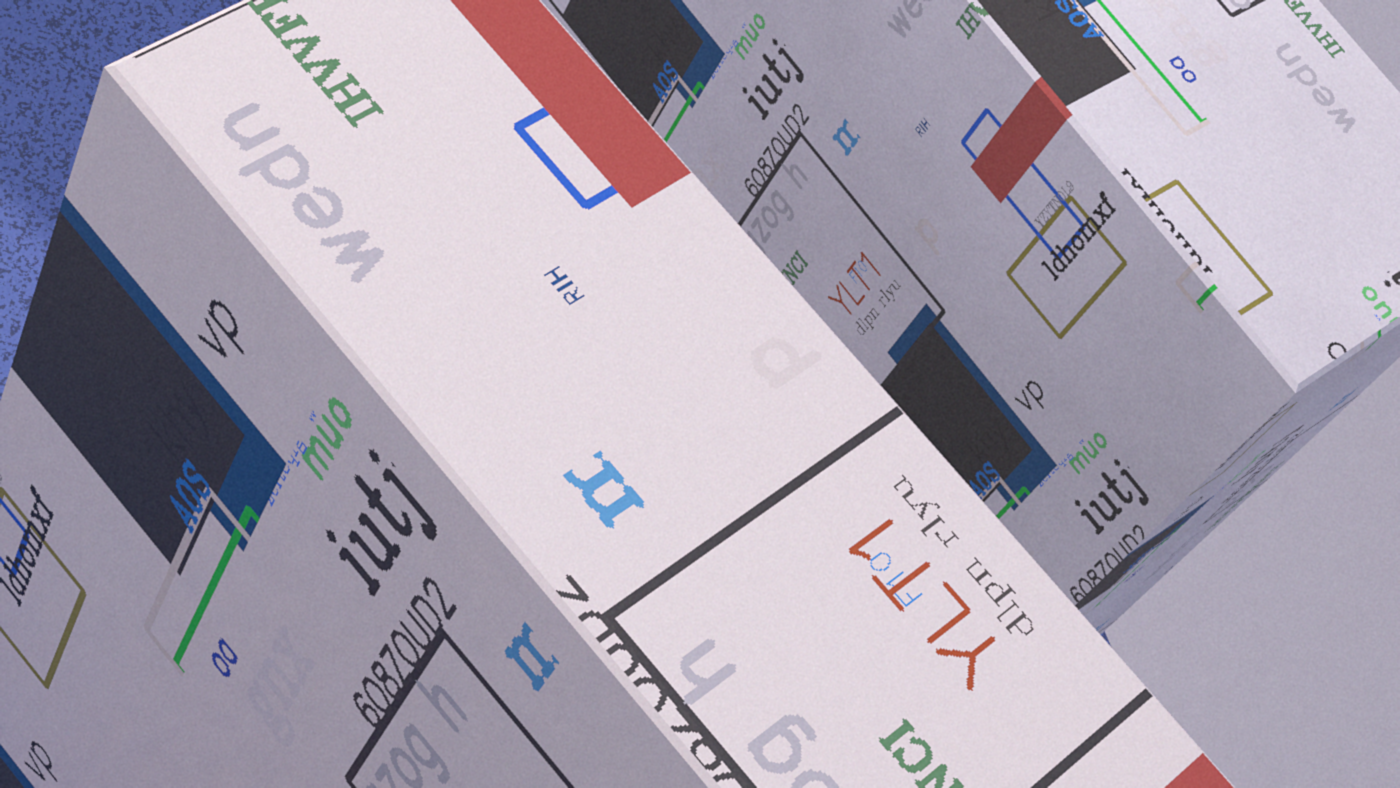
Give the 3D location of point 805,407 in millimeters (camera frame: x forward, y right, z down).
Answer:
(350, 13, 2)

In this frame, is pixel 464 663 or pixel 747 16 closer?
pixel 464 663

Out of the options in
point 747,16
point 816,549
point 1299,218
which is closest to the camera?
point 816,549

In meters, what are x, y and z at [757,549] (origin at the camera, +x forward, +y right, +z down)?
(0.336, 0.007, 0.018)

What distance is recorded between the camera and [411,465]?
332 mm

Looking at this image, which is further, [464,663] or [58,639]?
[58,639]

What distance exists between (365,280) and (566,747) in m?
0.060

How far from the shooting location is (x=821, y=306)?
46.9cm

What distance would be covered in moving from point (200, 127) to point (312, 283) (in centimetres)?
2.4

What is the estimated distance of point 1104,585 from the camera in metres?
0.458

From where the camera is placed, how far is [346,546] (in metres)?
0.352

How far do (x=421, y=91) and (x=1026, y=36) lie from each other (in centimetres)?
10.3

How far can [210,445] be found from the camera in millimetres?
365

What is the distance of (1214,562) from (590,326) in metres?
1.447

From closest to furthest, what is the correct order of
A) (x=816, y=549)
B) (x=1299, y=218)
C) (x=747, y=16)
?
(x=816, y=549), (x=1299, y=218), (x=747, y=16)

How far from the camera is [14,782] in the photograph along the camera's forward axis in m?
0.468

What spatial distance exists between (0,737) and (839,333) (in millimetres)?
152

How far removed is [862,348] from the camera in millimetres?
466

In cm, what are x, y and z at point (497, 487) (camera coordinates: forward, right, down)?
(32.8, -2.3, 1.1)

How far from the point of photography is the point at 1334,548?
1789mm

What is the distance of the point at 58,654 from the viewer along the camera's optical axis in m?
0.431

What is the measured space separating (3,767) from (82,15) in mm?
300
